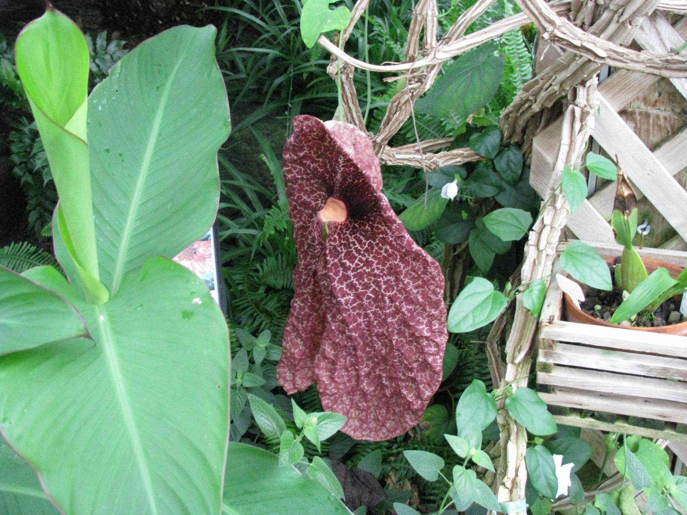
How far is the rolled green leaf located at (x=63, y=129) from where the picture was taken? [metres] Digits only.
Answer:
0.600
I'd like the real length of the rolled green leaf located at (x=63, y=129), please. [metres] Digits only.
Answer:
0.240
